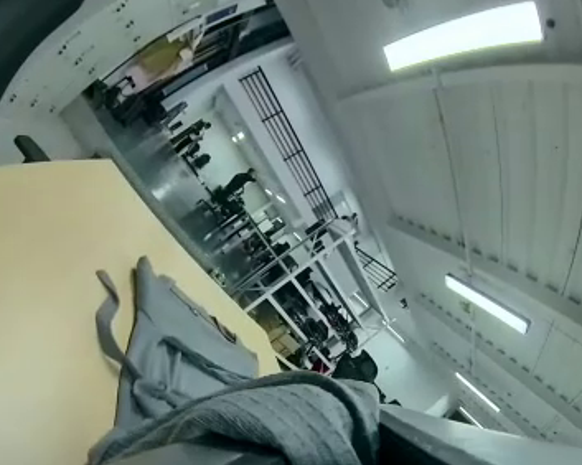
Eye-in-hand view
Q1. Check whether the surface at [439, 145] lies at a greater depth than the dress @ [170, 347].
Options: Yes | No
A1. Yes

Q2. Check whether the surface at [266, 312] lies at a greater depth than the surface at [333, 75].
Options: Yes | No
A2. Yes

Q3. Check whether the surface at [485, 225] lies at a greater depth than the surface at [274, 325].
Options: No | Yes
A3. No

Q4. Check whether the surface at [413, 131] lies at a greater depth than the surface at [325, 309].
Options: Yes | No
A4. No

